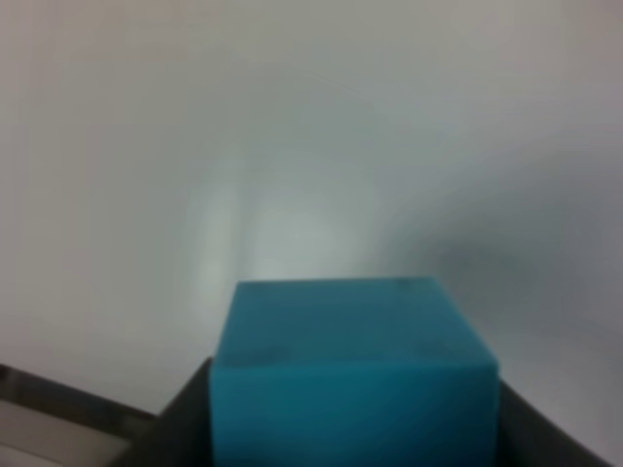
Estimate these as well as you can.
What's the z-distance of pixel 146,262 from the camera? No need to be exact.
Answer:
0.31 metres
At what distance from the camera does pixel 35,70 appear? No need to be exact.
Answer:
0.32 metres
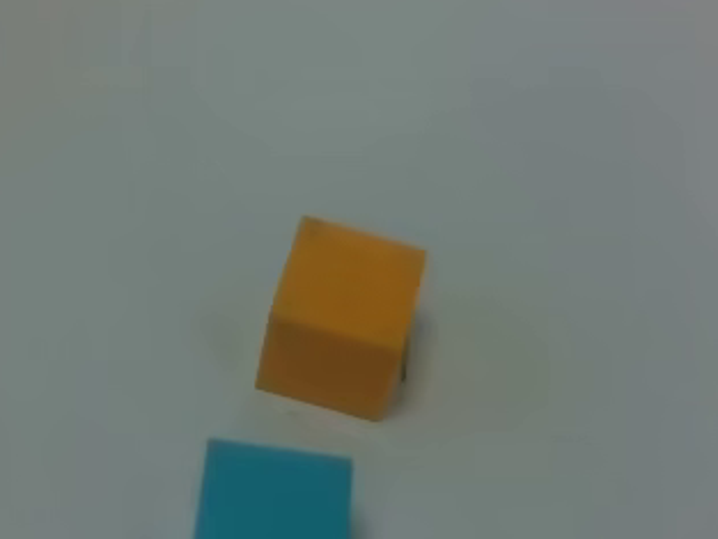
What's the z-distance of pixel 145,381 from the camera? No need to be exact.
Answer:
0.42 metres
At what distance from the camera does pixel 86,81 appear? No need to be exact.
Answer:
0.50 metres
